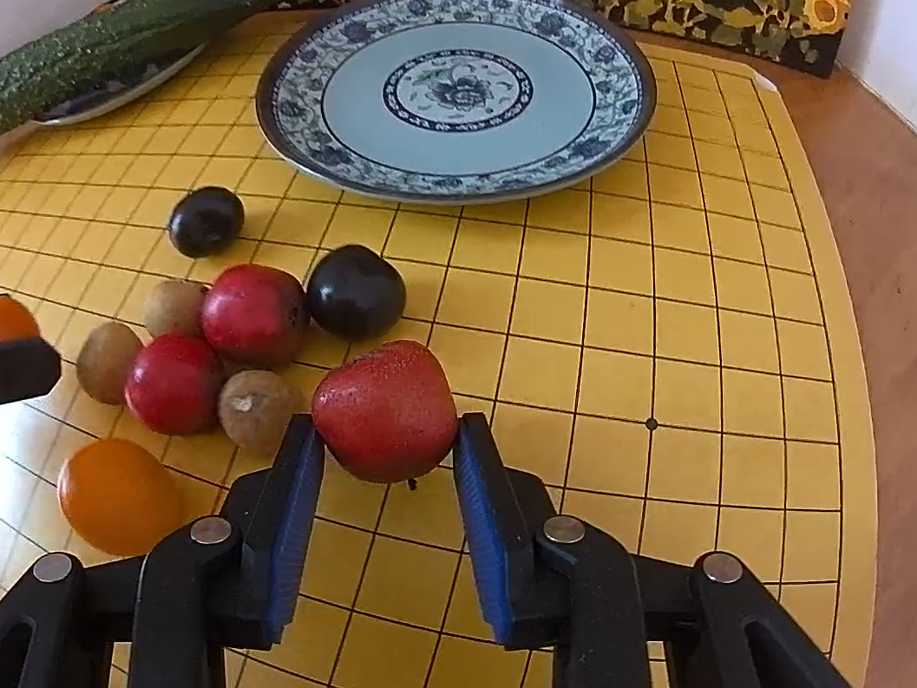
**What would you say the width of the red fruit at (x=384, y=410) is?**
About 2.9 centimeters

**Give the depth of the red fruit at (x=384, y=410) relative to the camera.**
About 10.5 centimeters

